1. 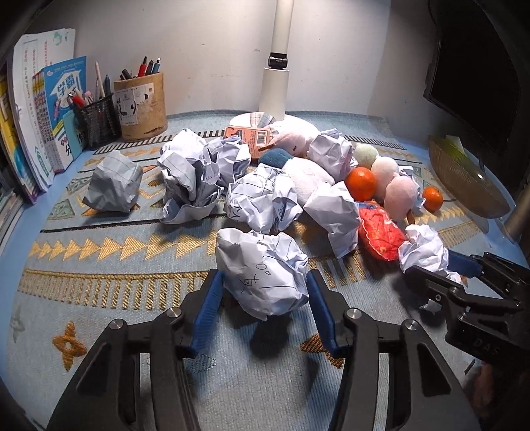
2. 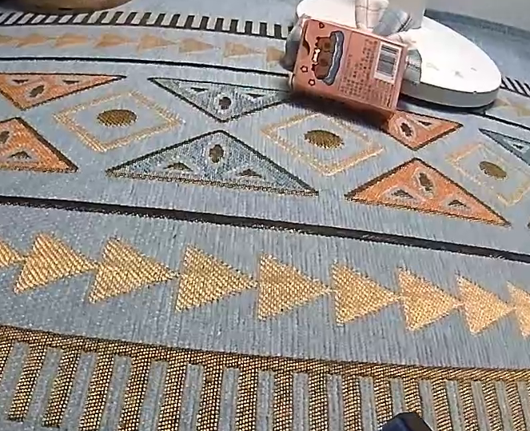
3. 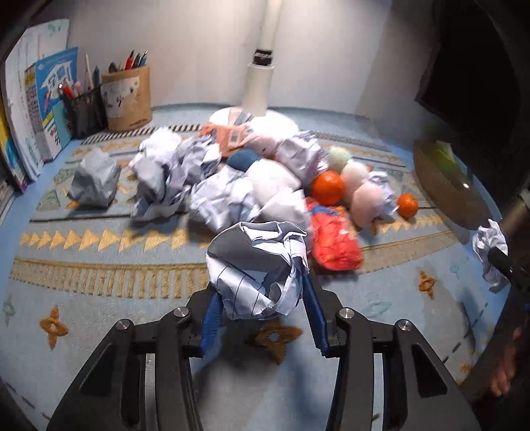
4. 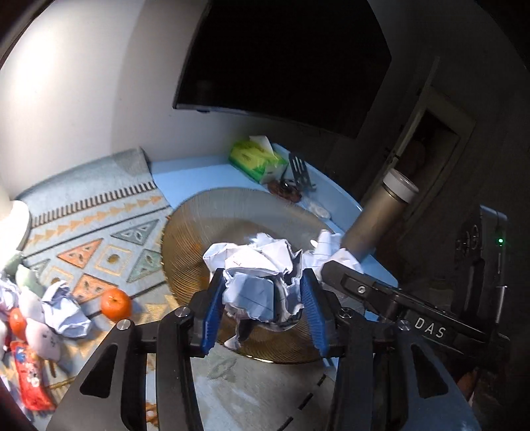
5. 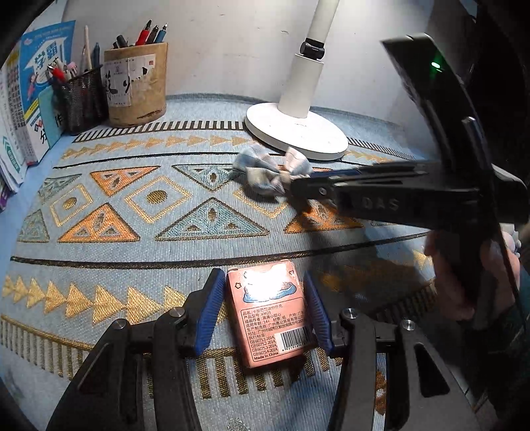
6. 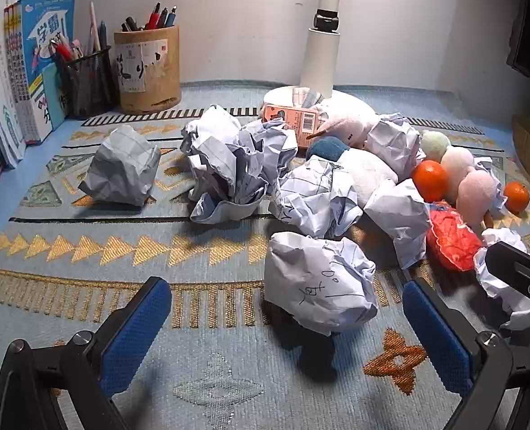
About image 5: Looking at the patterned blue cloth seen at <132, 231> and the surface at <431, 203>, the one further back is the patterned blue cloth seen at <132, 231>.
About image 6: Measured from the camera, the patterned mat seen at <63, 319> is 135 mm away.
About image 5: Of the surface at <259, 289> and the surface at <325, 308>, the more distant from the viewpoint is the surface at <259, 289>.
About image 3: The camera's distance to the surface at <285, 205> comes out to 165 mm.
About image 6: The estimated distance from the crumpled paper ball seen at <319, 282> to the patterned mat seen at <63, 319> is 161 mm.
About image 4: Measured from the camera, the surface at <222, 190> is 304 mm away.
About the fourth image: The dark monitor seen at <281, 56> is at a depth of 321 mm.
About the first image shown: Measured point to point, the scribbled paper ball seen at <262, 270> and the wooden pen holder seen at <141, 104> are 340 mm apart.
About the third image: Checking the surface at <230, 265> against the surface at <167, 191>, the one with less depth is the surface at <230, 265>.
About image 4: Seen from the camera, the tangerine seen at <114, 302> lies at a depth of 159 mm.
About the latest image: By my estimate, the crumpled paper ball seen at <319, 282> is 122 mm from the camera.
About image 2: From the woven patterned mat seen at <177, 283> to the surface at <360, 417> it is 73 mm.
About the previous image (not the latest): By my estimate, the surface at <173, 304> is 111 mm from the camera.
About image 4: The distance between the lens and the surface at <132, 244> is 251 mm.
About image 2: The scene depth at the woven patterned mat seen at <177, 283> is 159 mm.
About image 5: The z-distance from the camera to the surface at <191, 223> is 151 mm.
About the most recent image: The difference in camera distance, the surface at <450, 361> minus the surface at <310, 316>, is -63 mm.
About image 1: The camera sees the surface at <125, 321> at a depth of 66 mm.
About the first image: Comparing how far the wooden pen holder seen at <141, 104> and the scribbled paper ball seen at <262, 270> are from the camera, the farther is the wooden pen holder.
